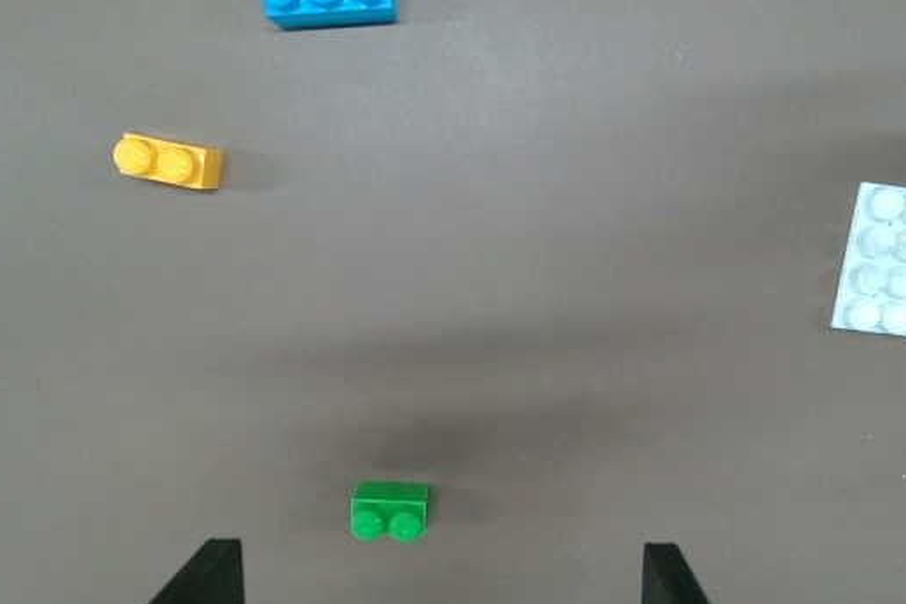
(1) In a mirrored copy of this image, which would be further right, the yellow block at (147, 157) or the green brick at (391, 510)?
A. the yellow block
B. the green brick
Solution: A. the yellow block
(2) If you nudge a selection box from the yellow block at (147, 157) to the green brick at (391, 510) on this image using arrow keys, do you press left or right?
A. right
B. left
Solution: A. right
